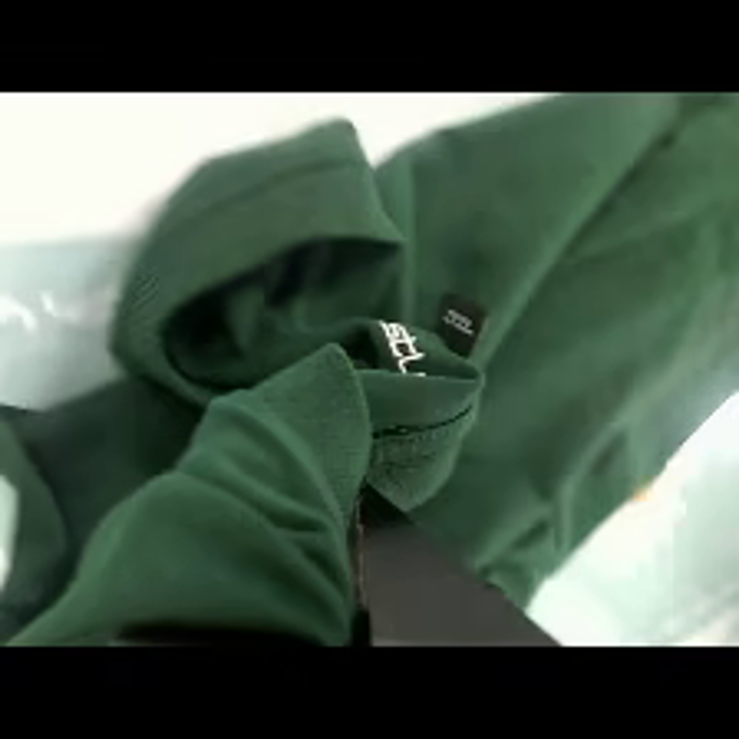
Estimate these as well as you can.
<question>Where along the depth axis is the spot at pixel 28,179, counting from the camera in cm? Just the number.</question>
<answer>19.8</answer>
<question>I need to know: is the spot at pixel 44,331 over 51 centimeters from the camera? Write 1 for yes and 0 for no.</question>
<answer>0</answer>
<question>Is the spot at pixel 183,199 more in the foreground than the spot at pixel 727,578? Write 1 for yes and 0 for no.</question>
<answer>1</answer>
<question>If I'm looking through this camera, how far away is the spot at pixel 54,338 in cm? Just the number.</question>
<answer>21.0</answer>
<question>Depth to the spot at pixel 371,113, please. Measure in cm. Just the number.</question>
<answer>26.0</answer>
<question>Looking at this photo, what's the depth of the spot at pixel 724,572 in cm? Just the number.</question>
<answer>49.4</answer>
